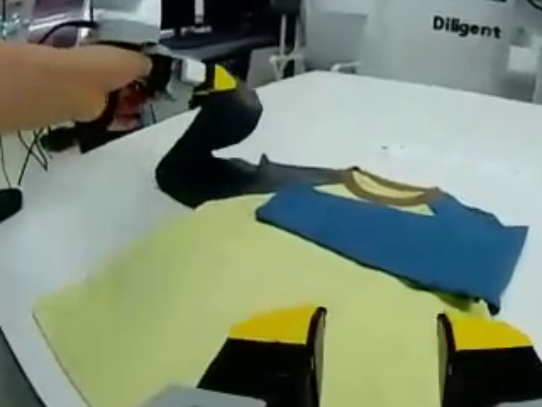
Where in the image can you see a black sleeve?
(215, 146)

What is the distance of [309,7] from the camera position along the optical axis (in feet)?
7.78

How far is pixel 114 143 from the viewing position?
662 mm

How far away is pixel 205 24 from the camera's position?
10.994 ft

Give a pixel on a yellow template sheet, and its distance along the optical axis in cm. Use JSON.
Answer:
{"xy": [190, 309], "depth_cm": 30.1}

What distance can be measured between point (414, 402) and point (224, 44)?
2.45 meters

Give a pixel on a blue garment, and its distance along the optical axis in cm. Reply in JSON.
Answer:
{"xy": [393, 231], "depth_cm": 36.7}

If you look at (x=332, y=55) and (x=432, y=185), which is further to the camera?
(x=332, y=55)

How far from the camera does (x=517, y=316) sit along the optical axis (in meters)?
0.24

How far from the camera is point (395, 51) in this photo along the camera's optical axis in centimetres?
247.0

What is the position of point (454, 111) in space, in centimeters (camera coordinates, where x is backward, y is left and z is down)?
(-76.4, -44.1, -22.1)

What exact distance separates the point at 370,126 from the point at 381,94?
295 mm

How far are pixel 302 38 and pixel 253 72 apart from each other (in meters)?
0.45

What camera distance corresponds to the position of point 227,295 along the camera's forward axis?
1.032ft

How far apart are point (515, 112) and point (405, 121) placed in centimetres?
35.5

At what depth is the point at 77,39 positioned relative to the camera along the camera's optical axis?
0.58m

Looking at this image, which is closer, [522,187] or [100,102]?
[100,102]

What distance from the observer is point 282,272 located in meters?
0.34

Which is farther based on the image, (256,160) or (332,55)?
(332,55)

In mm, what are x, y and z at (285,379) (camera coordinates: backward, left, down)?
(-78, -1, 41)
